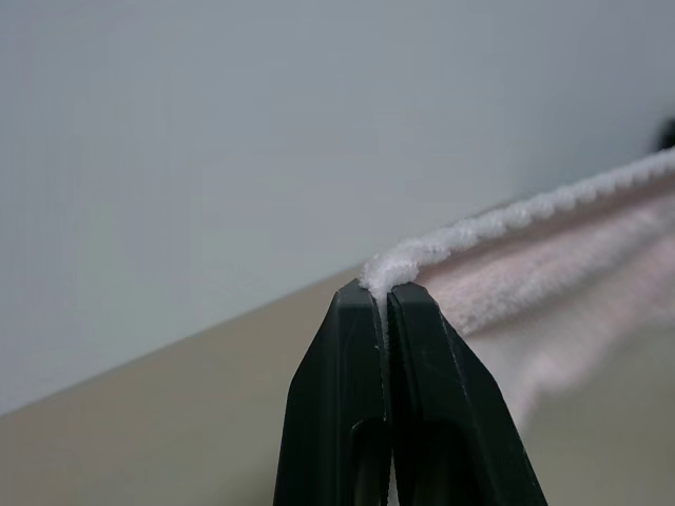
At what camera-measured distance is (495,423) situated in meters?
0.060

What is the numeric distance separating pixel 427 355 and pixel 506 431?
0.015m

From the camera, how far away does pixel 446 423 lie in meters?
0.058

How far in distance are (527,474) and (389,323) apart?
3.3 centimetres

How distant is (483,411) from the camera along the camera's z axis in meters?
0.061

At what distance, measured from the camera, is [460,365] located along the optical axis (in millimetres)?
67

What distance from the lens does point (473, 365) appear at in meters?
0.068

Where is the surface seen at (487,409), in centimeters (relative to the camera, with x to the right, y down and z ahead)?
(2.2, 2.3, 6.2)

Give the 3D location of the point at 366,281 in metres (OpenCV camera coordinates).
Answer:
(0.006, 0.006, 0.087)

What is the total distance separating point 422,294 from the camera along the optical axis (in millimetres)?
82

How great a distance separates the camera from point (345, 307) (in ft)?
0.247

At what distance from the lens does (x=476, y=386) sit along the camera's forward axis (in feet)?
0.211

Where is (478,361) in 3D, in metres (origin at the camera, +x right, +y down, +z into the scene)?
(0.024, 0.018, 0.070)

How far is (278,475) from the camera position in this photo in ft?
0.186
